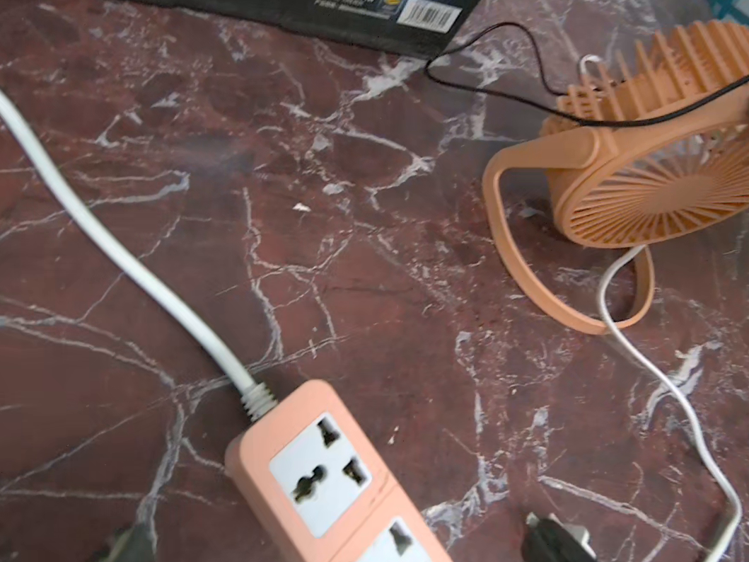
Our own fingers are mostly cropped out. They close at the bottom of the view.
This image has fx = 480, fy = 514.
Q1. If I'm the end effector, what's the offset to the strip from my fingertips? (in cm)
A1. right by 1cm, down by 9cm and forward by 6cm

